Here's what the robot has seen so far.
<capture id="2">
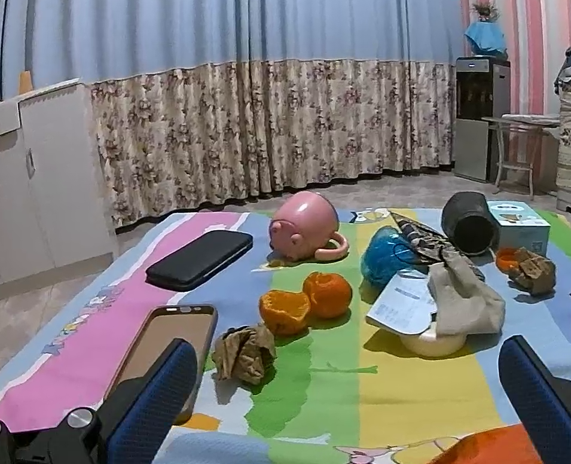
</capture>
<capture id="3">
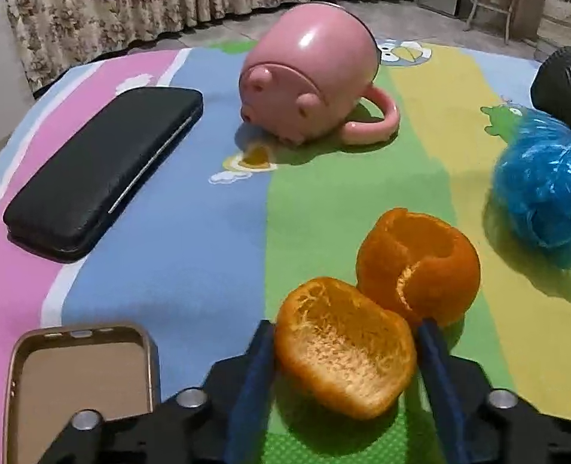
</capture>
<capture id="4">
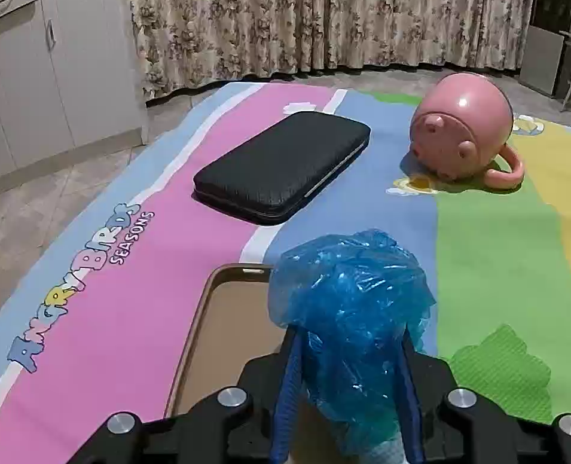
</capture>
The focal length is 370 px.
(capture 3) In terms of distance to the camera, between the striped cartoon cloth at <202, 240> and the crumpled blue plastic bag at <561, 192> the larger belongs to the striped cartoon cloth.
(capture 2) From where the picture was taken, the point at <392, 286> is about 1 foot away.
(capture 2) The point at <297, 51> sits 8 feet from the camera.
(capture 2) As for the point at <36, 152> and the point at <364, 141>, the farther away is the point at <364, 141>.
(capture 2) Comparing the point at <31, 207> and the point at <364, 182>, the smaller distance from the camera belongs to the point at <31, 207>.
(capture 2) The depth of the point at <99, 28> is 6 feet.
